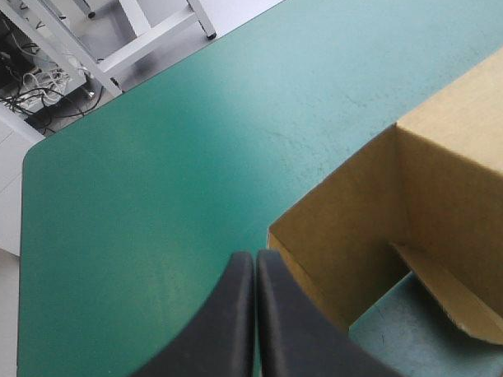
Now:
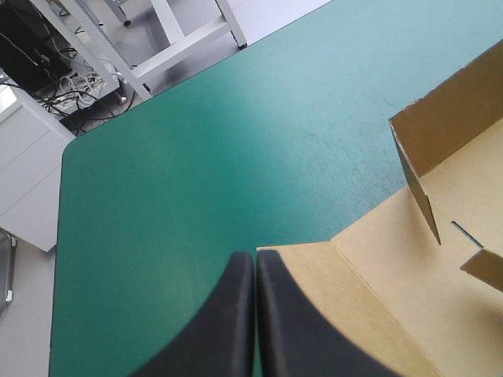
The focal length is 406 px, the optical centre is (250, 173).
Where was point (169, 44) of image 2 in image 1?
[135, 36]
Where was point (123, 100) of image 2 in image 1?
[90, 95]
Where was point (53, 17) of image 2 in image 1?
[11, 13]
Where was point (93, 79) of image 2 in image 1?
[58, 75]
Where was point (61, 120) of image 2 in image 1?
[26, 119]
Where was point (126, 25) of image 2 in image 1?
[90, 16]
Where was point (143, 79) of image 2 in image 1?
[111, 73]
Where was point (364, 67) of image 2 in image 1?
[327, 64]
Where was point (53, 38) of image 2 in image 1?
[12, 34]
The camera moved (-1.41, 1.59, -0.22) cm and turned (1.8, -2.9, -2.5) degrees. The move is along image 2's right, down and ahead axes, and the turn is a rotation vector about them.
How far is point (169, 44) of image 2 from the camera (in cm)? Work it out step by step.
In image 1: (135, 36)
Lens distortion: small
Corrected for the turn = (135, 36) rotated by (-1.8, 2.9, 2.5) degrees = (164, 47)
Shift in x = 164 − 169 = -5 px, too small to triangulate
Estimated depth ≈ 146.1 cm
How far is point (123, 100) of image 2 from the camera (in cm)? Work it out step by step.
In image 1: (90, 95)
Lens distortion: small
Corrected for the turn = (90, 95) rotated by (-1.8, 2.9, 2.5) degrees = (117, 103)
Shift in x = 117 − 123 = -6 px, too small to triangulate
Estimated depth ≈ 149.9 cm
